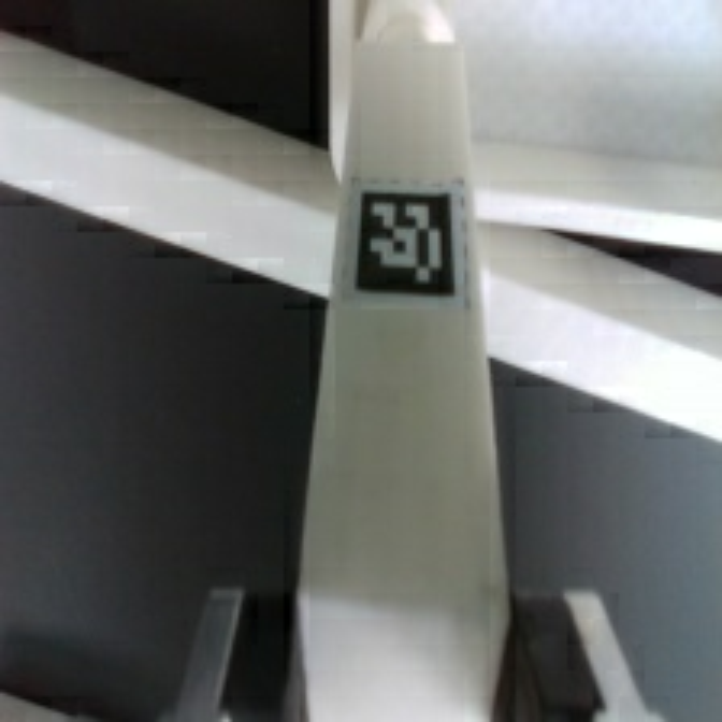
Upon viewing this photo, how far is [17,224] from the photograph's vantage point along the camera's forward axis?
23.5cm

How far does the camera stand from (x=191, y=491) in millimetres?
285

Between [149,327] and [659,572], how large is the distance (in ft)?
0.894

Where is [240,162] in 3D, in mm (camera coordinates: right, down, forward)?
(-47, -41, 192)

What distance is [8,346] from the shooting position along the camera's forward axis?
0.261m

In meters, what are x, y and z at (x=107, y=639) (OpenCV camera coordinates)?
(-0.172, 0.107, 0.341)

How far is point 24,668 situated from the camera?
0.364 m

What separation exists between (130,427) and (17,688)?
20.0 cm

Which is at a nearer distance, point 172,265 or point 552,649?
point 552,649

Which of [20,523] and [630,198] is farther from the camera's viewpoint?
[20,523]

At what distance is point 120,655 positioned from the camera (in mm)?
346

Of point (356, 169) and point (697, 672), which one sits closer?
point (356, 169)

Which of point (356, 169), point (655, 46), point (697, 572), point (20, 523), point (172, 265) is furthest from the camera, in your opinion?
point (20, 523)

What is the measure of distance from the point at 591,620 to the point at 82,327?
0.248 meters

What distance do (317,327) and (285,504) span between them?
0.071 metres

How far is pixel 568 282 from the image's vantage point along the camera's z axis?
194 millimetres

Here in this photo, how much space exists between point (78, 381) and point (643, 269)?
26.9cm

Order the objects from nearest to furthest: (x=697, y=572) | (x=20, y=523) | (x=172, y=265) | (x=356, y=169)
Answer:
1. (x=356, y=169)
2. (x=172, y=265)
3. (x=697, y=572)
4. (x=20, y=523)

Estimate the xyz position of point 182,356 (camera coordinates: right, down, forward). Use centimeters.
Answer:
(-9.1, 0.0, 25.3)

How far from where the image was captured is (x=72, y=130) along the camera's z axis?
0.608 ft

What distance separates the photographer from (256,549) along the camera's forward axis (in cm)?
29.6

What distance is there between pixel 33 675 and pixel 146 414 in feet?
0.634

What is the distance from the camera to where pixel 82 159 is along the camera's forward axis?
0.189 metres
